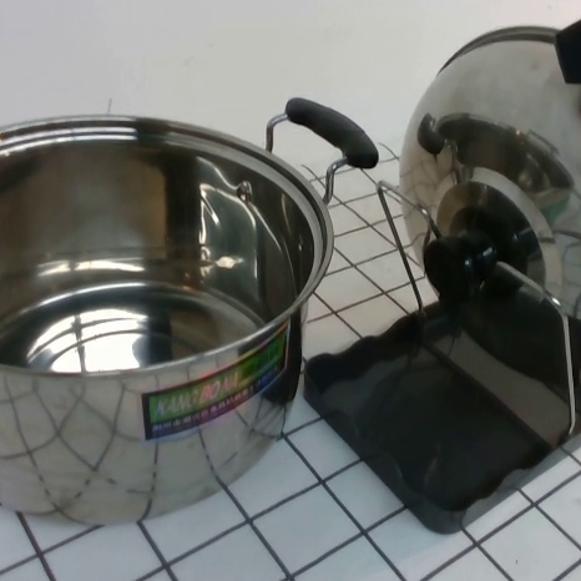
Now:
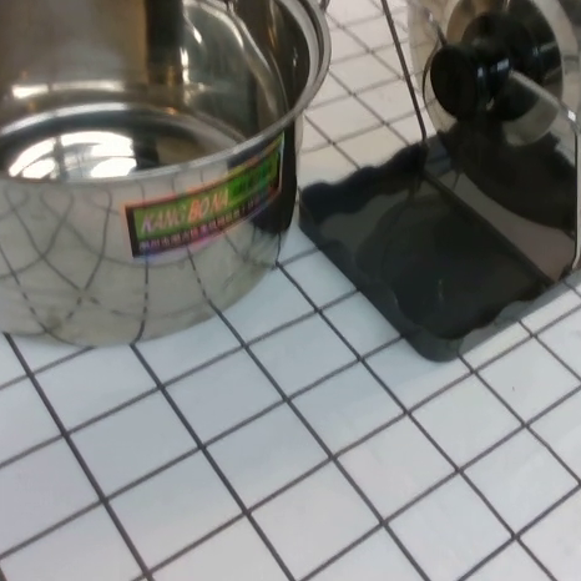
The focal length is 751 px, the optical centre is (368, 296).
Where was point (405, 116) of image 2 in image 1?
[402, 286]
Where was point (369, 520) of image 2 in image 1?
out of view
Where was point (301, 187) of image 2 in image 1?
[305, 358]
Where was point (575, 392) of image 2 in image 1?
[578, 564]
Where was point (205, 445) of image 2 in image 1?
out of view
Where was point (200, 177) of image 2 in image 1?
[213, 364]
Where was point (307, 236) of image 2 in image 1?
[311, 405]
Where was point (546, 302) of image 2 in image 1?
[545, 469]
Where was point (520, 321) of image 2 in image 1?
[521, 489]
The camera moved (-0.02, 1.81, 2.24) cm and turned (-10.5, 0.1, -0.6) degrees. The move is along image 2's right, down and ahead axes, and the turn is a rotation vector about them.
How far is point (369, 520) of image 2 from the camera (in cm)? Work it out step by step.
Match in image 1: out of view, so can't triangulate
Depth by eye ≈ 35.5 cm
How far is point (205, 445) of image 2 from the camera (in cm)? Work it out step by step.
Match in image 1: out of view, so can't triangulate
Depth by eye ≈ 36.8 cm
